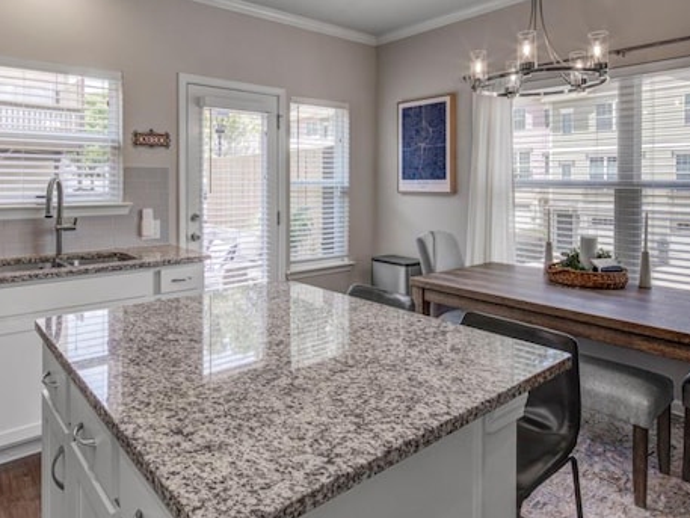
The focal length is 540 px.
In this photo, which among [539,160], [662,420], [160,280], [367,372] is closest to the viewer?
[367,372]

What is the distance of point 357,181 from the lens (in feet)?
16.2

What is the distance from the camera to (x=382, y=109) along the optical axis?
5.00 metres

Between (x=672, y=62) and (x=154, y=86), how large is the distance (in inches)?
125

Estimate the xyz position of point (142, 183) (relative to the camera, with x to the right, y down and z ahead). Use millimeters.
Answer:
(-1345, -501, 3495)

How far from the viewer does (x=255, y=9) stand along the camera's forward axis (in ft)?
13.2

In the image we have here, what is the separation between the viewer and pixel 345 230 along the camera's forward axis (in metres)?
4.89

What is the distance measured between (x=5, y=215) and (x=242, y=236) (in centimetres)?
163

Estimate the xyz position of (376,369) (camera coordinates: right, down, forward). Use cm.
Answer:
(7, 26, 127)

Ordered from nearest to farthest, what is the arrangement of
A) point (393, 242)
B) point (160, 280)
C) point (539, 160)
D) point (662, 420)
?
1. point (662, 420)
2. point (160, 280)
3. point (539, 160)
4. point (393, 242)

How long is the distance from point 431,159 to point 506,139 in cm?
70

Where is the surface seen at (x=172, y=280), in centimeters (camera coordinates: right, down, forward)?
(-101, 12, 308)

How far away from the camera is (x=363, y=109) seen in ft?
16.2

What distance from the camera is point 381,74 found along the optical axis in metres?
4.98

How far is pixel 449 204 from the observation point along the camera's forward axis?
4527 millimetres

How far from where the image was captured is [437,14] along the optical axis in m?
4.36

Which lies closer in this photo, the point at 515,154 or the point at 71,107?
the point at 71,107

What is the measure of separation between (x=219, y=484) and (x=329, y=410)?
31 cm

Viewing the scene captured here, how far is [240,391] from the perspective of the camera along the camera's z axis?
1104 mm

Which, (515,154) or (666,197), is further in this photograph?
(515,154)

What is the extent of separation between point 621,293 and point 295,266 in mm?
2417

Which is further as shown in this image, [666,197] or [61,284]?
[666,197]

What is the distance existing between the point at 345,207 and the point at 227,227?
1.27 m
